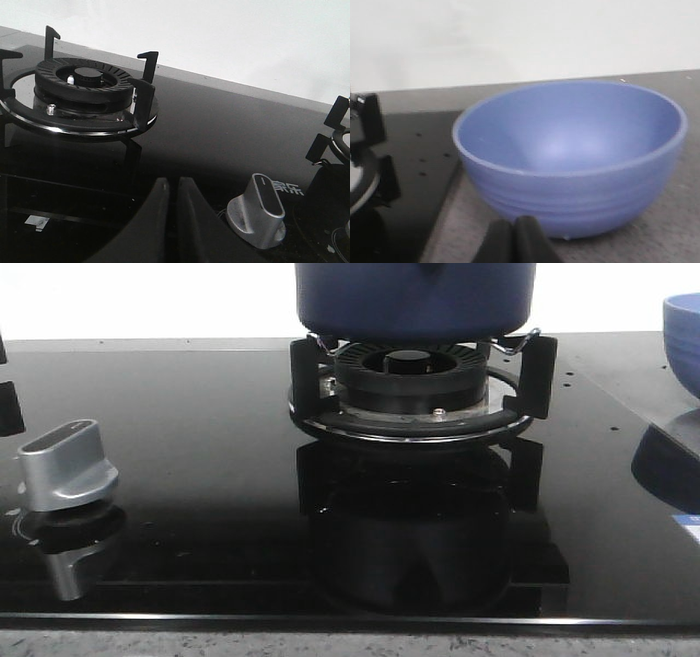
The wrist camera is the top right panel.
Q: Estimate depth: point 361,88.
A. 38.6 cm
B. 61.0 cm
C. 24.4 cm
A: B. 61.0 cm
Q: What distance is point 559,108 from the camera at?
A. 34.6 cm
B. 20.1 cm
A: A. 34.6 cm
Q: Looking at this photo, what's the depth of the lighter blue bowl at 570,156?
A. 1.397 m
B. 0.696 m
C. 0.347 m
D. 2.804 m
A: C. 0.347 m
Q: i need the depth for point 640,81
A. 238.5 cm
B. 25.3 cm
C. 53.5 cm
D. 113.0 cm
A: C. 53.5 cm
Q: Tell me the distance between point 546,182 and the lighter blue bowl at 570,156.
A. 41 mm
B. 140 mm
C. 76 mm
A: B. 140 mm
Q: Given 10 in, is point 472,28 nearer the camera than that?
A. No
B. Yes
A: A. No
